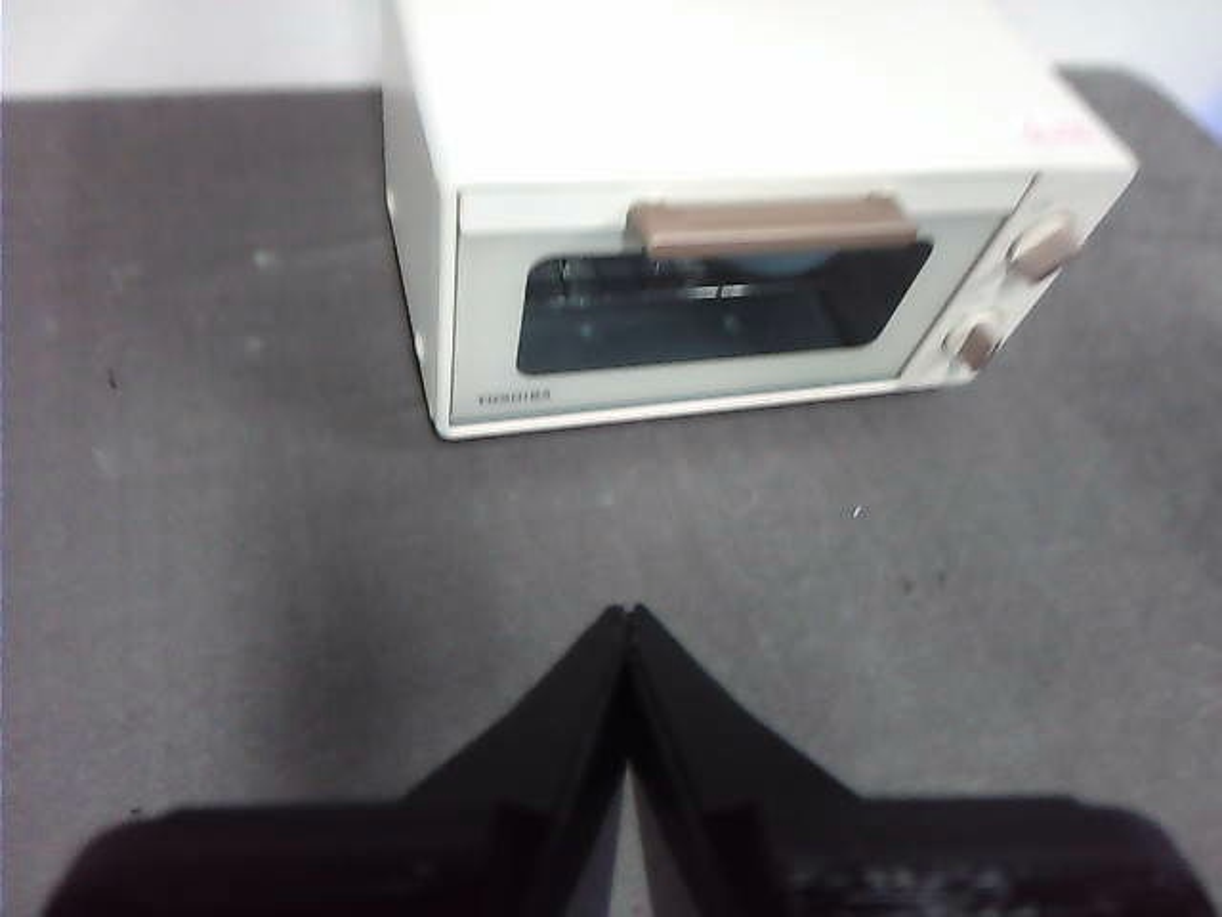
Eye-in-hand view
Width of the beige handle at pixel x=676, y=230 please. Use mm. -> 23 millimetres.
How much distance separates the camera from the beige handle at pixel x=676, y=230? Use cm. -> 37.7 centimetres.
